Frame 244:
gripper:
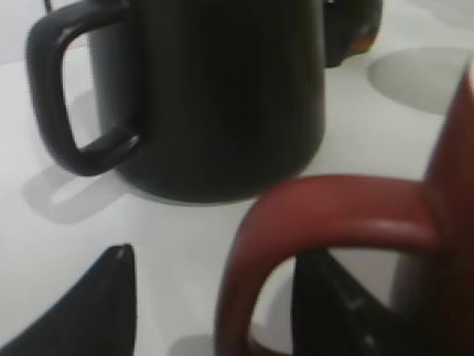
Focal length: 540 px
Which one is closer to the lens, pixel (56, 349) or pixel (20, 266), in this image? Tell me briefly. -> That would be pixel (56, 349).
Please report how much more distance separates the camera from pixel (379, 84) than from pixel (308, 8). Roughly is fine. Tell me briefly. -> Looks like 9cm.
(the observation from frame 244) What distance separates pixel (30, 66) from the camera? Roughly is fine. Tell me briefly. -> Its depth is about 15cm.
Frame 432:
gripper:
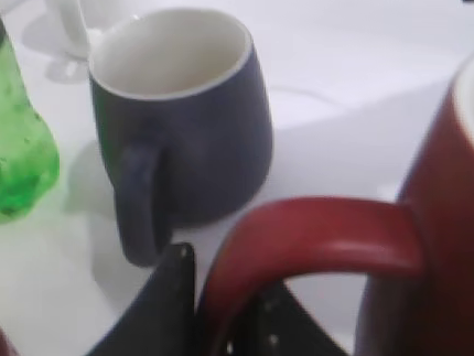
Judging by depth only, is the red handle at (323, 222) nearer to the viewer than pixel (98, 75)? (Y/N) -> Y.
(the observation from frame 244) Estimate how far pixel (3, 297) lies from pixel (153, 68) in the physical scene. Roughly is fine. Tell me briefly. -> It comes to 8cm.
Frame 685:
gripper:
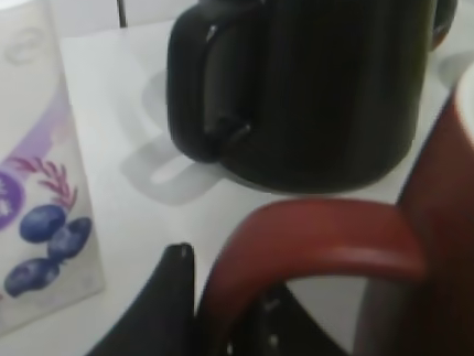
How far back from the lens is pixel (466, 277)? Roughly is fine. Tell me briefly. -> Estimated at 8cm.
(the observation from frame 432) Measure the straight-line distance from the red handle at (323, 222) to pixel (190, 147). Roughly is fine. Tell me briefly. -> Close to 15cm.
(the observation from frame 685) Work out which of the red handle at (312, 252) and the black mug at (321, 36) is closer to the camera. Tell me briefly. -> I'd say the red handle.
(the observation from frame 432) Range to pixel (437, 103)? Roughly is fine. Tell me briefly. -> Depth: 33cm.
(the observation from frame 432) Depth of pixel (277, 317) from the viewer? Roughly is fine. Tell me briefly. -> Pixel (277, 317) sits about 9cm away.
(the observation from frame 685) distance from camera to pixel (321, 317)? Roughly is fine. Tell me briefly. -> Maybe 16cm.
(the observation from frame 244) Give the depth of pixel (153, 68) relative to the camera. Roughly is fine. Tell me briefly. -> Pixel (153, 68) sits about 17cm away.
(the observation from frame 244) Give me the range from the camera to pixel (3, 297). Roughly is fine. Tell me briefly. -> 16cm, roughly.
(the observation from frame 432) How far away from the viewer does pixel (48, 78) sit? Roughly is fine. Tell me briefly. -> 38cm or so.
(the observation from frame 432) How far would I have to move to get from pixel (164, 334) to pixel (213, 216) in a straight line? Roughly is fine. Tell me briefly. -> The distance is about 18cm.
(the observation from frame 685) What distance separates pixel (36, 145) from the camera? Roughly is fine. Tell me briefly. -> That's 13cm.
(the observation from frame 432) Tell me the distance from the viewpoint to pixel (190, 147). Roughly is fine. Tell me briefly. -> Close to 23cm.
